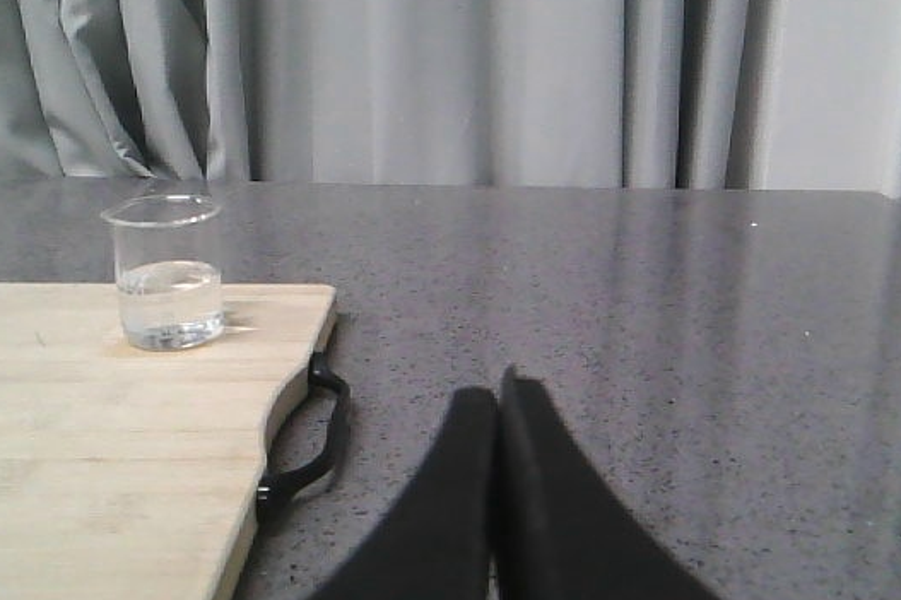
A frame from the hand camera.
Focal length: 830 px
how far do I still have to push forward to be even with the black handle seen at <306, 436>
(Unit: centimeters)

19.4 centimeters

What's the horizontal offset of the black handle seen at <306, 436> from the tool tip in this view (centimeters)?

7.9 centimeters left

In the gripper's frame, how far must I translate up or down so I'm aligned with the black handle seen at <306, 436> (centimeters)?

13.5 centimeters down

